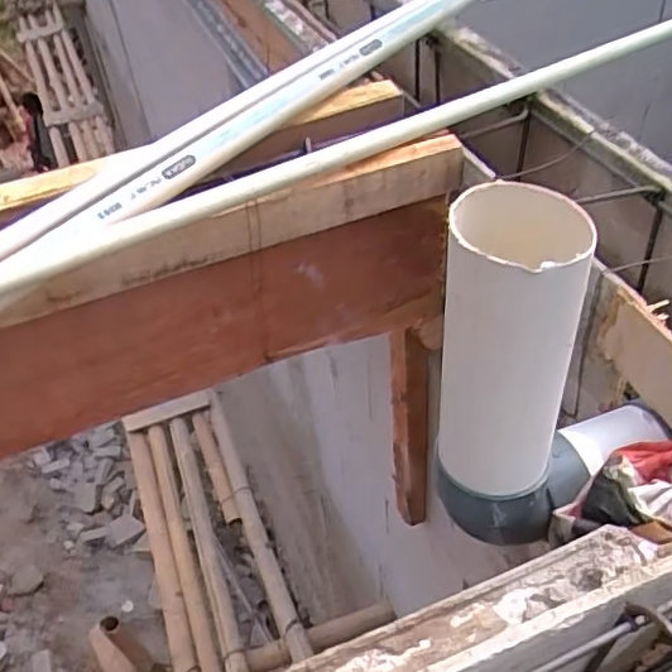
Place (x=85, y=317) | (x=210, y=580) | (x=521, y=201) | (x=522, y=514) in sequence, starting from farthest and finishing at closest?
(x=210, y=580)
(x=85, y=317)
(x=522, y=514)
(x=521, y=201)

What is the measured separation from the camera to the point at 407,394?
1091mm

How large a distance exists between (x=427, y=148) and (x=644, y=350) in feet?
1.013

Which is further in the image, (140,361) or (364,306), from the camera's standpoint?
(364,306)

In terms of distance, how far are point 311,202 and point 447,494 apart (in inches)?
13.09

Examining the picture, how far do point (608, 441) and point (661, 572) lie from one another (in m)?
0.145

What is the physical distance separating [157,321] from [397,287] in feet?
0.968

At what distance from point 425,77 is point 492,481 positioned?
28.91 inches

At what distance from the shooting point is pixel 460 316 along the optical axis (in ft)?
1.326

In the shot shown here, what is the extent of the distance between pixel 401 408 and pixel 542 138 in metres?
0.489

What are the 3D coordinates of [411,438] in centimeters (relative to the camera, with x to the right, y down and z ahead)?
(12.4, 17.0, 117.7)

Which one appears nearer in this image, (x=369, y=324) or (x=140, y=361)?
(x=140, y=361)

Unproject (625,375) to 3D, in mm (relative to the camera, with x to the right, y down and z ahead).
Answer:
(240, 33, 589)

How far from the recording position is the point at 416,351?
98.3cm

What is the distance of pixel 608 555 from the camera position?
1.482 feet

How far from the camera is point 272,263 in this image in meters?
0.760

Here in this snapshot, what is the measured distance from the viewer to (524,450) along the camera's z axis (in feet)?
1.527

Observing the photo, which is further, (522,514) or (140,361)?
(140,361)

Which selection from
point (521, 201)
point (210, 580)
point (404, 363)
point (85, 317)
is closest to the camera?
point (521, 201)

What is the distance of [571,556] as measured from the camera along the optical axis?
1.494 feet

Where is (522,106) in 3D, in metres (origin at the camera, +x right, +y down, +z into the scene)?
(0.214, -0.263, 0.817)

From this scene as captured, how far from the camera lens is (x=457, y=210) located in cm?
39.2

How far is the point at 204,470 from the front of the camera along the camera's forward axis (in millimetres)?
2467
